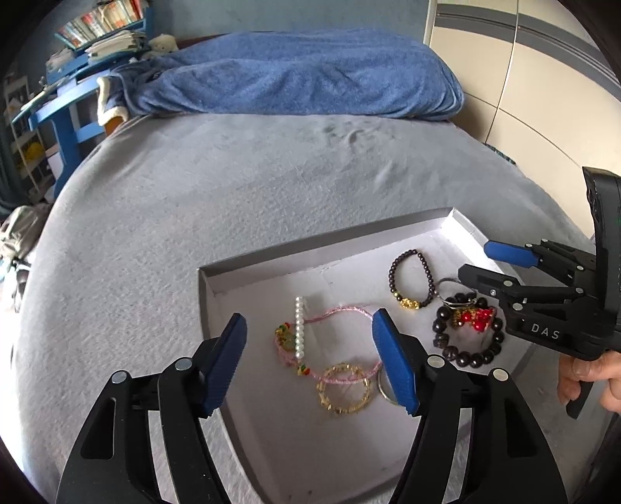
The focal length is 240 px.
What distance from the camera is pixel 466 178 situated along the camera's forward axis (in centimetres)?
42.4

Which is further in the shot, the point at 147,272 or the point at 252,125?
the point at 252,125

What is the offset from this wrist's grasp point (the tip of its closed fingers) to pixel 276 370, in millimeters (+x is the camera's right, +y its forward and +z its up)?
(-24, 26, -46)

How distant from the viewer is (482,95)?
93.9 cm

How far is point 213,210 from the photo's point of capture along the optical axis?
0.904ft

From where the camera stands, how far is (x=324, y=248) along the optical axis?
211mm

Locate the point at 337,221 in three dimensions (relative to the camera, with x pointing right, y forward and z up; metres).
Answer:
(0.031, 0.279, 0.042)

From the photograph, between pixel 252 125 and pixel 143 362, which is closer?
pixel 143 362

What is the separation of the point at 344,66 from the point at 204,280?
0.89m

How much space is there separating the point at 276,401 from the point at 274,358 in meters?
0.03

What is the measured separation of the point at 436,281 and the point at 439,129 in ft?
2.56

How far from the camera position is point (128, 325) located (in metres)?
0.16

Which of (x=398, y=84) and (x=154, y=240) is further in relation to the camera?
(x=398, y=84)

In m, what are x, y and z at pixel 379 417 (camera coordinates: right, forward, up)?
(0.047, 0.135, -0.113)

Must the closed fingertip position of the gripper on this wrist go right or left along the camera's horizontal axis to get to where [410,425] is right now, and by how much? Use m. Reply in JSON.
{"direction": "right", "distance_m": 0.072}

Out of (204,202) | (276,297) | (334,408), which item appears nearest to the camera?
(334,408)

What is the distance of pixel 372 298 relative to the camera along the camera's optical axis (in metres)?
0.20

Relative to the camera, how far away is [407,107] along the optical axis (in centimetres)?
67.7

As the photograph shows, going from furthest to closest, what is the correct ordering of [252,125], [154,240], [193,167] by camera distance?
[252,125] > [193,167] > [154,240]

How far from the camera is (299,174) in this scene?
0.34 m

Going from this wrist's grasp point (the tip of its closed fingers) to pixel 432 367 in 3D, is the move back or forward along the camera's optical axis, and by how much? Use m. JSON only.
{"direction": "back", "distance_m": 0.063}

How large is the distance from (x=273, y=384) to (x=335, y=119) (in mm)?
663

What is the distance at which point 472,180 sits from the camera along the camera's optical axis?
42.6 centimetres

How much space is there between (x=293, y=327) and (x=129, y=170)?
0.42 m

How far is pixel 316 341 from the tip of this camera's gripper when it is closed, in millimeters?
54

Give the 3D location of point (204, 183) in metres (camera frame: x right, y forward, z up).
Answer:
(-0.156, 0.314, 0.106)

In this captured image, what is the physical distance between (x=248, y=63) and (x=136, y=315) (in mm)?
825
